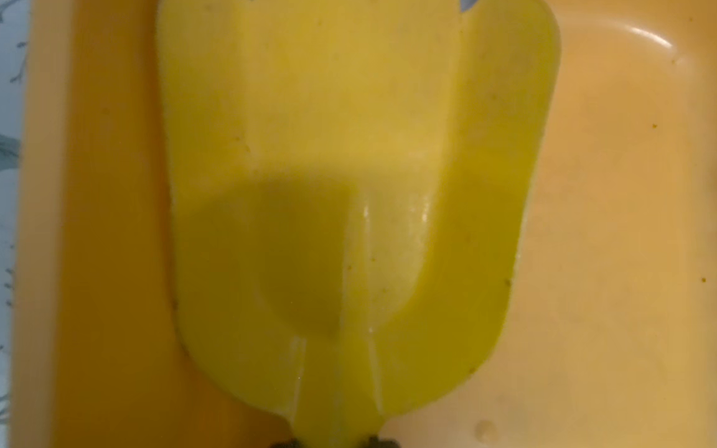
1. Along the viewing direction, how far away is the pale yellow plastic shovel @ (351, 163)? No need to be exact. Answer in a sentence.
Along the camera's viewing axis, the pale yellow plastic shovel @ (351, 163) is 9 cm out.
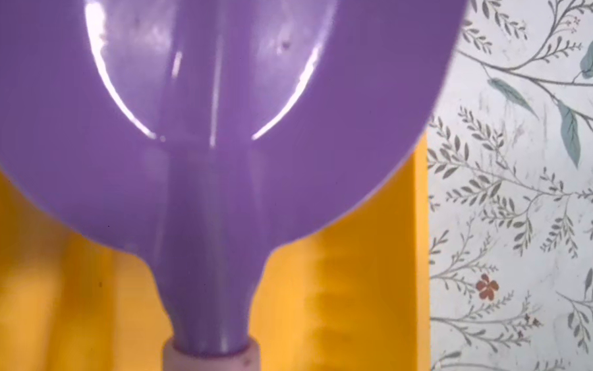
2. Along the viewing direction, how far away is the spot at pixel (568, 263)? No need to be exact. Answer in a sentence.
Along the camera's viewing axis, the spot at pixel (568, 263) is 30 cm out.
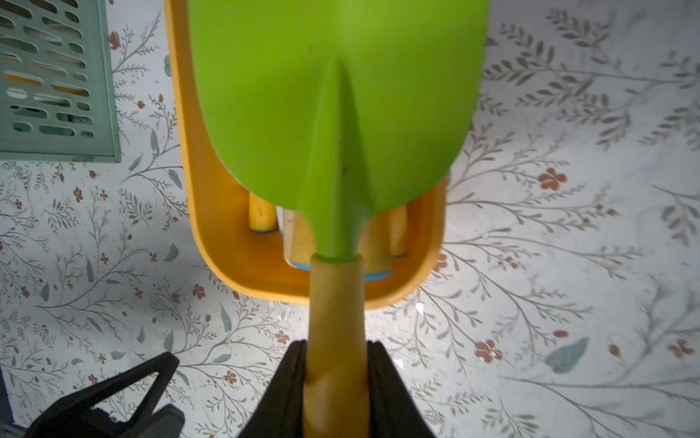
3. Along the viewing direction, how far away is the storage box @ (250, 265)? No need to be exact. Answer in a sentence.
Along the camera's viewing axis, the storage box @ (250, 265) is 19 cm out.
